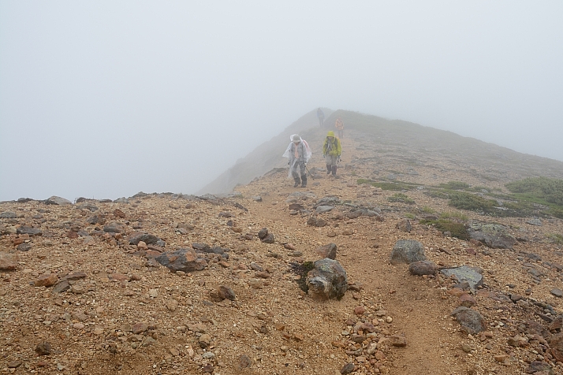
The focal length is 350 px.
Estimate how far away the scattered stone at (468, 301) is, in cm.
659.0
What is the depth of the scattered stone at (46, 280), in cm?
522.7
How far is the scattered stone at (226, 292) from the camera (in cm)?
609.4
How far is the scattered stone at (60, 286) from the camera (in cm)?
519.3
